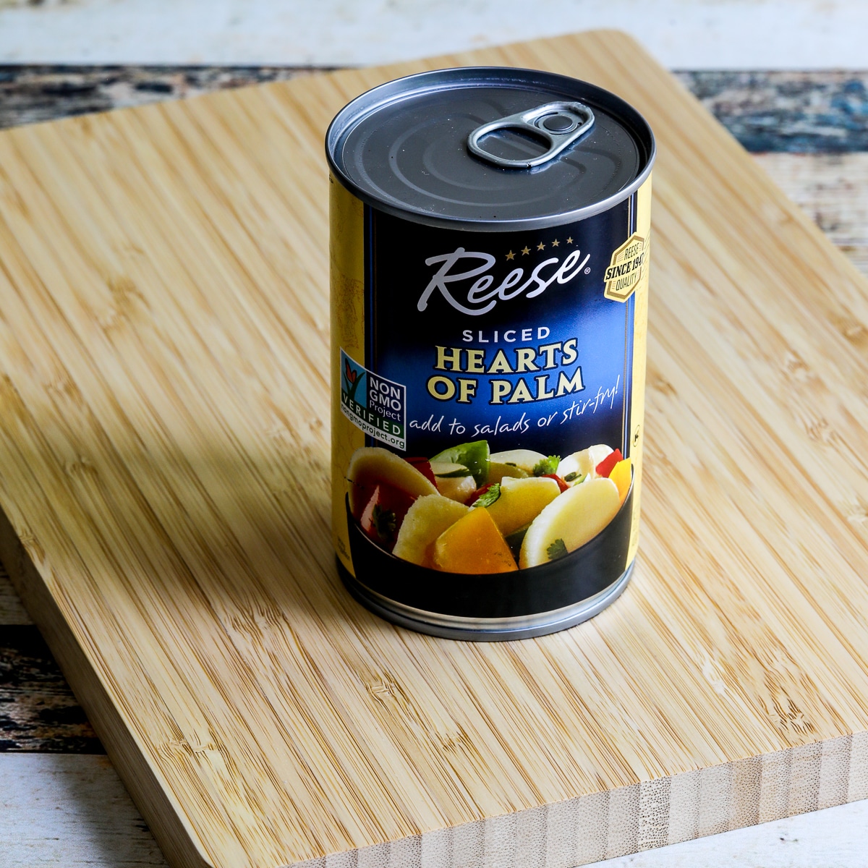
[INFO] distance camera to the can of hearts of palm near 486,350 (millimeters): 534
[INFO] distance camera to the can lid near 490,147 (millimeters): 543
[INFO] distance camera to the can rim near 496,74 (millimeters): 566
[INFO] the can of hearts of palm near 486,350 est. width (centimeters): 7.2
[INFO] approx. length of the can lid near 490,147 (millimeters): 76
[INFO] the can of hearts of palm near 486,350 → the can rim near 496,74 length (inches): 3.0
